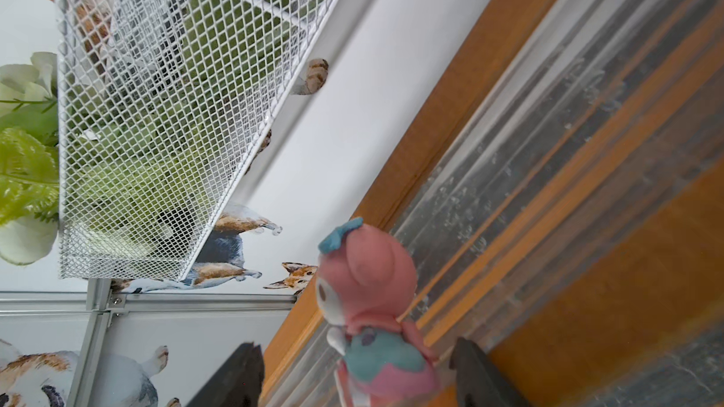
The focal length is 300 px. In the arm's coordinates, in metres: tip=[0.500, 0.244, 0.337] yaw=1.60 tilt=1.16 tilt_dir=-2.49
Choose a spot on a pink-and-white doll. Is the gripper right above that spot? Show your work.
Pink-and-white doll: at (374, 317)
Spot straight below the gripper: (360, 357)
Gap right in the image: about 0.008 m
Gap up in the image: about 0.011 m
Image right, in the arm's axes = (cos(yaw), sin(yaw)) = (cos(1.60), sin(1.60)) = (-0.029, 1.000)
Image up, in the arm's axes = (-sin(yaw), cos(yaw)) = (-1.000, -0.029)
Move = gap right * image right + gap up * image up = 0.008 * (-0.029, 1.000) + 0.011 * (-1.000, -0.029) = (-0.011, 0.008) m
Target = tip + move = (0.500, 0.244) + (-0.011, 0.008) = (0.489, 0.252) m
Distance to move = sqrt((-0.011)^2 + 0.008^2) = 0.014 m
Lined up (within 0.02 m)? 0.014 < 0.02, so yes
